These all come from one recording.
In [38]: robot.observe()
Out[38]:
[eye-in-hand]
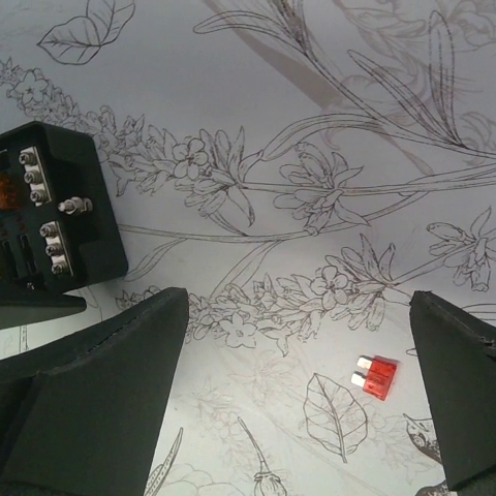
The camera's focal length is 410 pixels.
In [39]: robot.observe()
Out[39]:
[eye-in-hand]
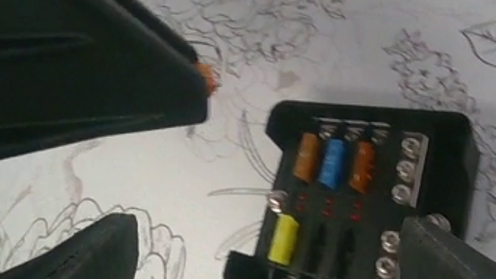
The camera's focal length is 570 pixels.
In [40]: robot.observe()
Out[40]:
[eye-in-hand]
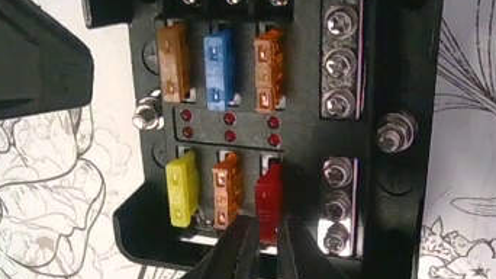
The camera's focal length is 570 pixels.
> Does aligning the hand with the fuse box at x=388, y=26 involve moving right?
yes
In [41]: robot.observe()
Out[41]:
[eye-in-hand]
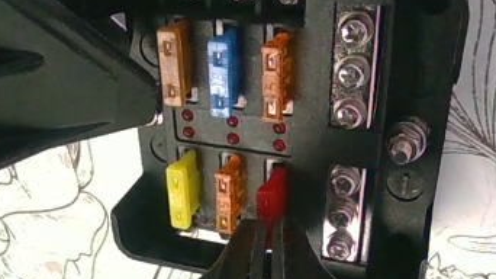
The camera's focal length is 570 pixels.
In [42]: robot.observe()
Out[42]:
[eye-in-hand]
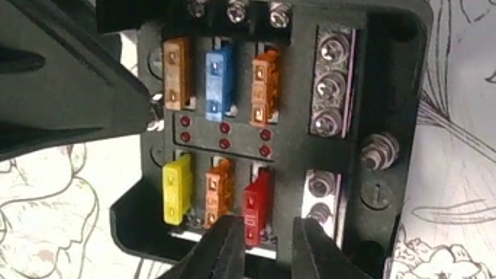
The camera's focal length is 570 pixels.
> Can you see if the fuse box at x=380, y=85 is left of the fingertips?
no
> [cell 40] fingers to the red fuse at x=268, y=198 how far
0.009 metres
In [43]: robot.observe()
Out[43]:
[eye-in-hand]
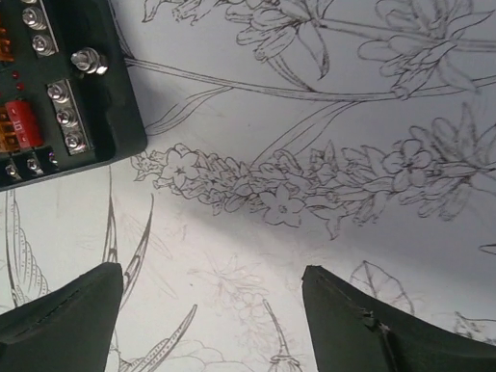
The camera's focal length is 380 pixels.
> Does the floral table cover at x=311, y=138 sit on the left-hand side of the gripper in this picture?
no
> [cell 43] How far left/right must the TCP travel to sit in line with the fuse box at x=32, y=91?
left by 0.072 metres
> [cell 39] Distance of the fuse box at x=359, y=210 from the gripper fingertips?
0.089 metres
